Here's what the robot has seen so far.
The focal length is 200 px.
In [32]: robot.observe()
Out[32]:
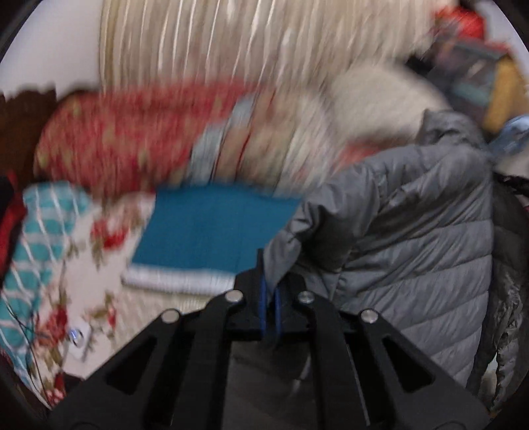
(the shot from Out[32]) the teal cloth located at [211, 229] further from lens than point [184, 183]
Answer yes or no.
no

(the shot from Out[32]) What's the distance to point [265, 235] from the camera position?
17.7 inches

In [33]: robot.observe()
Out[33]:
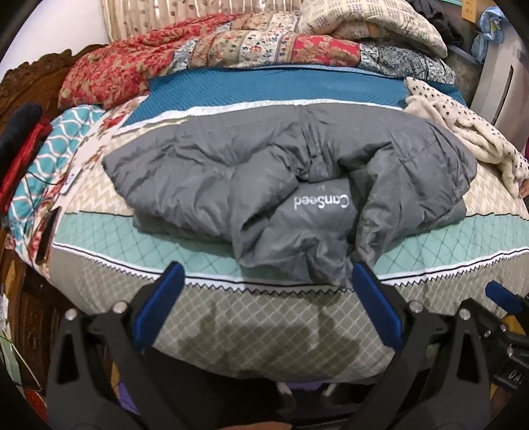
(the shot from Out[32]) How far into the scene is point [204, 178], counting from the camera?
21.6 inches

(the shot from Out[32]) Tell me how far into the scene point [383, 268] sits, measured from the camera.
5.6 inches

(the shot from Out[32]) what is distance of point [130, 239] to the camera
15.9 inches

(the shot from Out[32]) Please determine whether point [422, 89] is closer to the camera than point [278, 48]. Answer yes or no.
yes

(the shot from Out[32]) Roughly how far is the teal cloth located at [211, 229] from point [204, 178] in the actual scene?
6.8 inches

